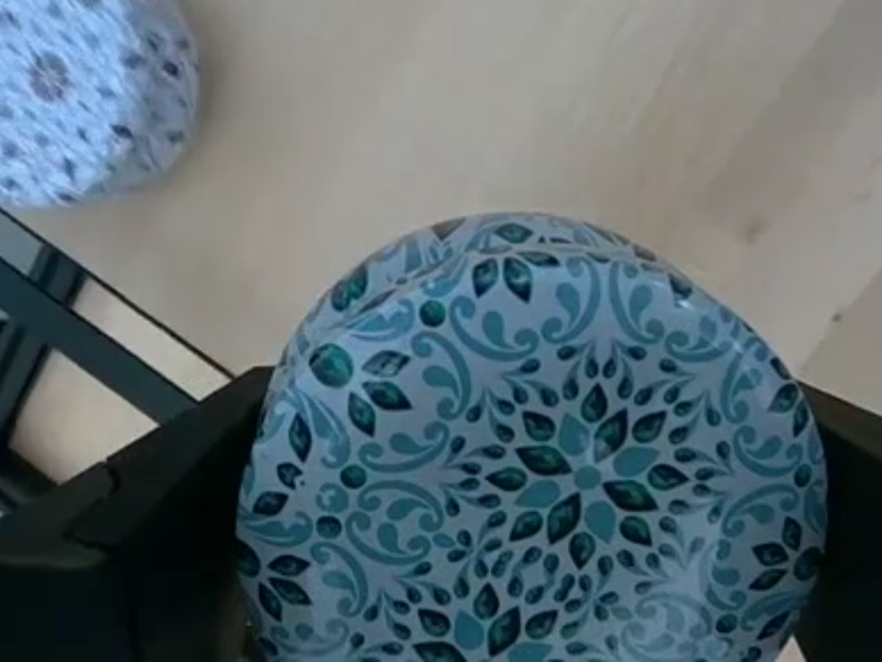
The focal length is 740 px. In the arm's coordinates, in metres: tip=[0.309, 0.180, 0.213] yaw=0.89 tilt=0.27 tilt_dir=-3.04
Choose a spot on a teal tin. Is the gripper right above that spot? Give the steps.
Teal tin: at (530, 444)
Where the gripper would land: (489, 388)
Offset right in the image ≈ 0.008 m
Offset up in the image ≈ 0.006 m, ignoring height (the point only appears below the landing spot because of the viewpoint)
Image right, in the arm's axes = (cos(yaw), sin(yaw)) = (cos(0.89), sin(0.89)) = (0.629, 0.777)
Image up, in the arm's axes = (-sin(yaw), cos(yaw)) = (-0.777, 0.629)
Move = offset right * image right + offset up * image up = 0.008 * (0.629, 0.777) + 0.006 * (-0.777, 0.629) = (0.000, 0.010) m
New position = tip + move = (0.309, 0.180) + (0.000, 0.010) = (0.309, 0.190) m
Length of the move = sqrt(0.000^2 + 0.010^2) = 0.010 m
Lined up (within 0.02 m)? 0.010 < 0.02, so yes
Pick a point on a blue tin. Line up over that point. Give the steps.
Blue tin: at (42, 62)
Where the gripper would land: (489, 388)
Offset right in the image ≈ -0.097 m
Offset up in the image ≈ 0.053 m
Image right, in the arm's axes = (cos(yaw), sin(yaw)) = (cos(0.89), sin(0.89)) = (0.629, 0.777)
Image up, in the arm's axes = (-sin(yaw), cos(yaw)) = (-0.777, 0.629)
Move = offset right * image right + offset up * image up = -0.097 * (0.629, 0.777) + 0.053 * (-0.777, 0.629) = (-0.102, -0.042) m
New position = tip + move = (0.309, 0.180) + (-0.102, -0.042) = (0.207, 0.138) m
Length of the move = sqrt((-0.102)^2 + (-0.042)^2) = 0.110 m
Lined up already (within 0.02 m)? 0.110 >= 0.02, so no
